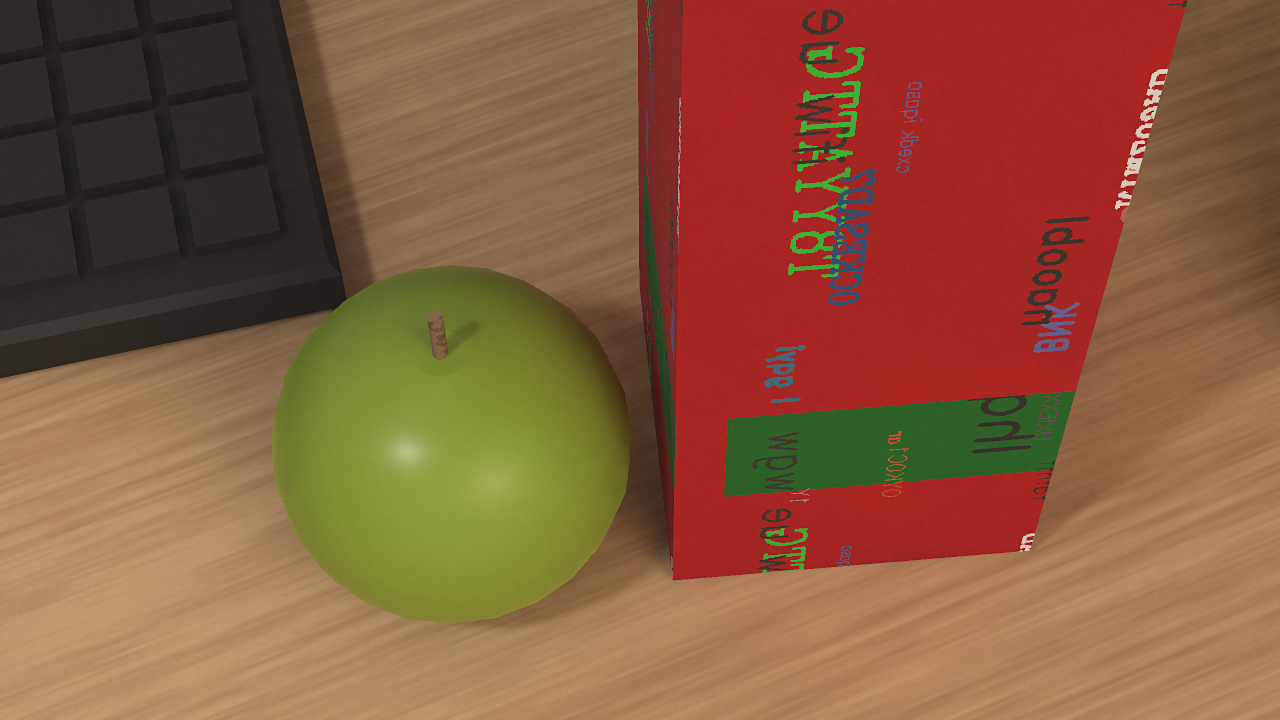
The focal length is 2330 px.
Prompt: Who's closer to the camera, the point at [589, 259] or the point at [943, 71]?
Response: point at [943, 71]

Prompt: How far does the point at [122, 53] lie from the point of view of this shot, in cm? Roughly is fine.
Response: 46

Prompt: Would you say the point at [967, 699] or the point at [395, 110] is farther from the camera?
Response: point at [395, 110]

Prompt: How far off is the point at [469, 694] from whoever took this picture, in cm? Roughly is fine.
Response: 40

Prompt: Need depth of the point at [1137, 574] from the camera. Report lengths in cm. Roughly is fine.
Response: 42

